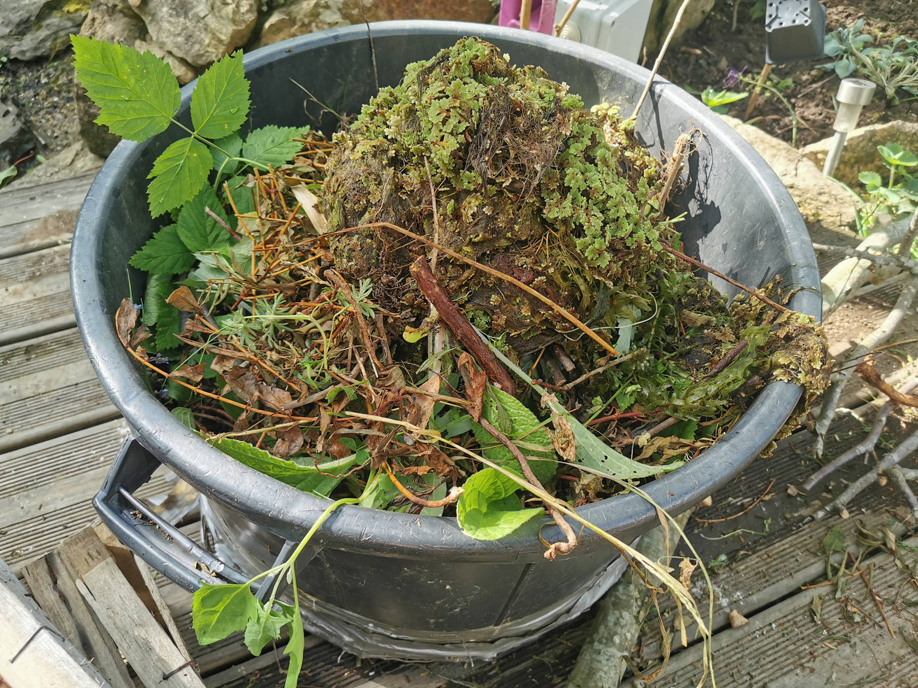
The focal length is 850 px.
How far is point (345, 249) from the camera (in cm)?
61.2
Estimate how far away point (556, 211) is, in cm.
57.6
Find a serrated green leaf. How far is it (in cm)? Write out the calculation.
Location: (286, 467)
Edges: (208, 441), (339, 479)
Apparent span = √((339 - 208)² + (479 - 441)²) = 136 px
Actual span ≈ 8.8 cm
Distance = focal length × actual span / apparent span = 850 × 8.8 / 136 = 55.0 cm
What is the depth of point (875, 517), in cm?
84.3
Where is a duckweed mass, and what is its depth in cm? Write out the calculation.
Location: (546, 236)
Edges: (359, 116), (810, 398)
Apparent span = √((810 - 359)² + (398 - 116)²) = 532 px
Actual span ≈ 37.4 cm
Distance = focal length × actual span / apparent span = 850 × 37.4 / 532 = 59.8 cm
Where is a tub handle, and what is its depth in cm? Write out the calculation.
Location: (151, 525)
Edges: (109, 470), (201, 582)
Apparent span = √((201 - 109)² + (582 - 470)²) = 145 px
Actual span ≈ 9.9 cm
Distance = focal length × actual span / apparent span = 850 × 9.9 / 145 = 58.0 cm
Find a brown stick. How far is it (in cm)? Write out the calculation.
Location: (493, 274)
Edges: (330, 233), (617, 351)
Apparent span = √((617 - 330)² + (351 - 233)²) = 310 px
Actual span ≈ 20.8 cm
Distance = focal length × actual span / apparent span = 850 × 20.8 / 310 = 57.0 cm
